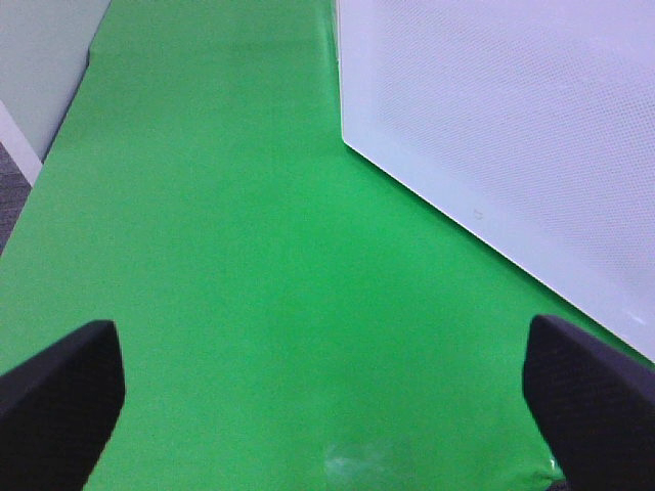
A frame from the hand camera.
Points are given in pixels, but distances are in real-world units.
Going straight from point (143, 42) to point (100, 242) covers 40.9cm.
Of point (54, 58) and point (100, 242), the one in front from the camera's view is point (100, 242).
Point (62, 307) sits 44.5cm from the camera.
